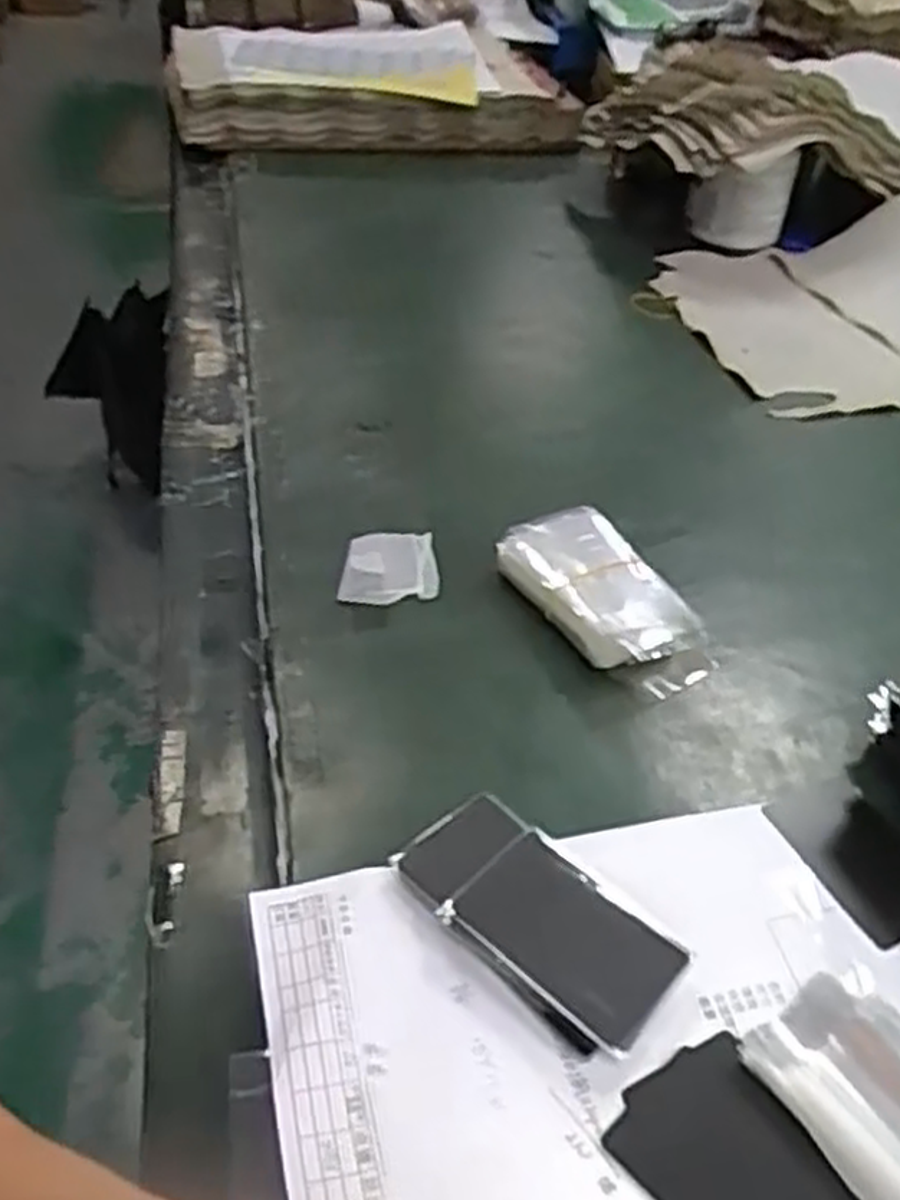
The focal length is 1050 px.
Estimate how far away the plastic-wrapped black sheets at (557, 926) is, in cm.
43.8
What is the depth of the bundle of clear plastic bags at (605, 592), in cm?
59.0
